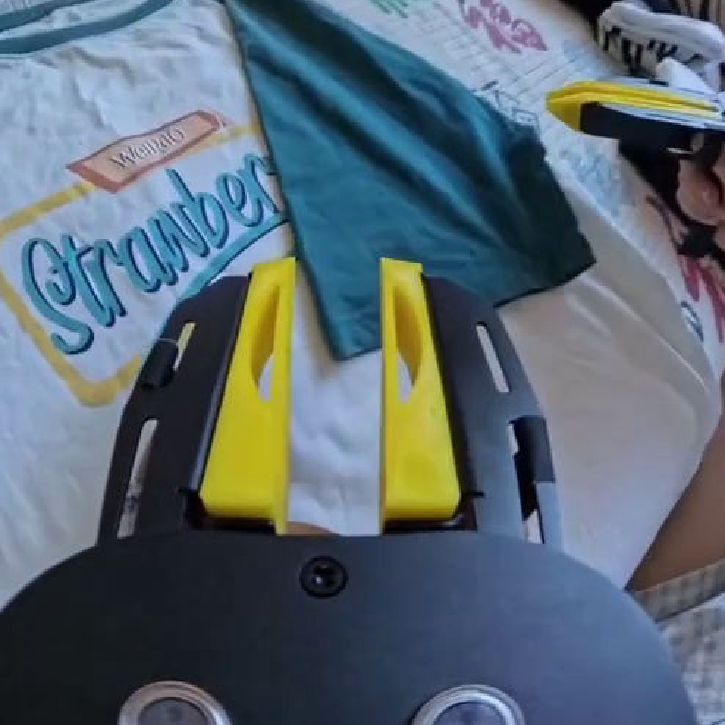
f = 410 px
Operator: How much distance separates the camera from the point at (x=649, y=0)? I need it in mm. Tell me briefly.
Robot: Somewhere near 393 millimetres.
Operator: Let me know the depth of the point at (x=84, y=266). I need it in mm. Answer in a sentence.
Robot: The camera is 183 millimetres from the point at (x=84, y=266).
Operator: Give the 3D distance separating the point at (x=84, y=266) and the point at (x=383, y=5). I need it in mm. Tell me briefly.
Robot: Just about 368 millimetres.
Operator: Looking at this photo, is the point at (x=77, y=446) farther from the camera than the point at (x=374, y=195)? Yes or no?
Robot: No
